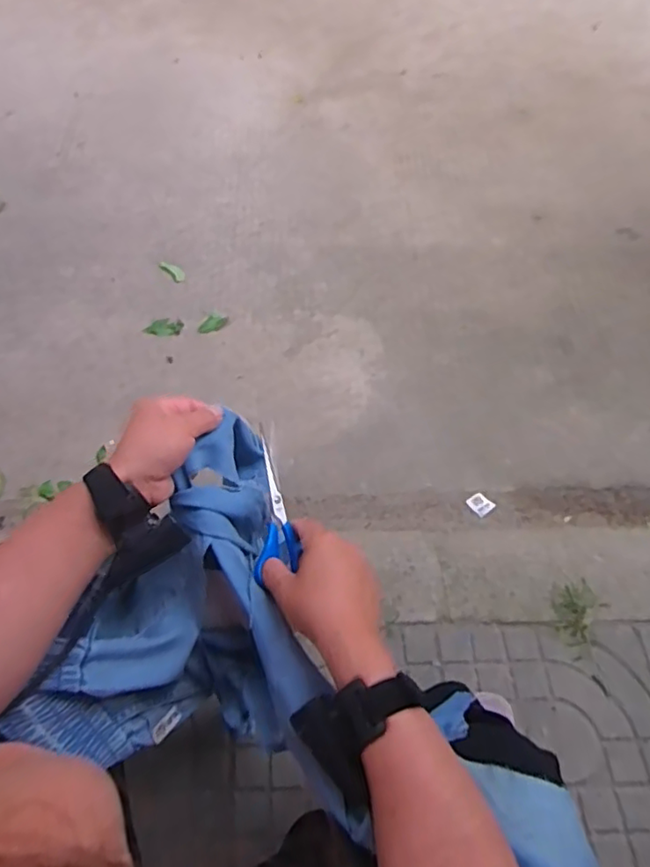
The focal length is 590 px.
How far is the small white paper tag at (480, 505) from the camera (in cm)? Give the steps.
Endpoints: (471, 495), (489, 514)
Real size ≈ 4.7 cm
Apparent size = √((489 - 471)² + (514 - 495)²) = 26 px
Depth = focal length · real size / apparent size = 590 · 4.7 / 26 = 106.7 cm
